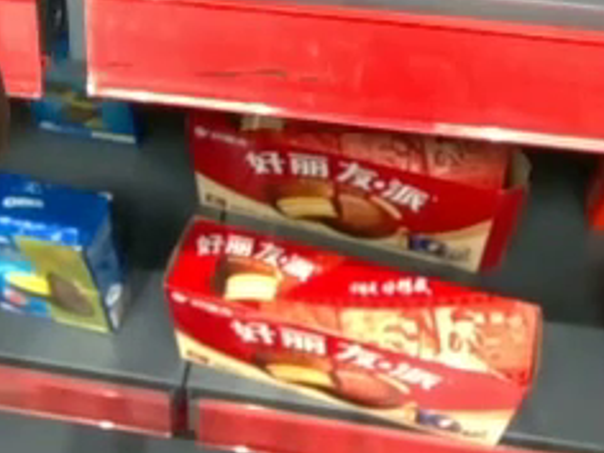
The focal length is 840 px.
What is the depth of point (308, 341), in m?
0.534
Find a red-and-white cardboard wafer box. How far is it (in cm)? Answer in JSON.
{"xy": [410, 349], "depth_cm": 51.0}
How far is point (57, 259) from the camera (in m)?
0.563
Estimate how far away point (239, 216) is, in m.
0.677
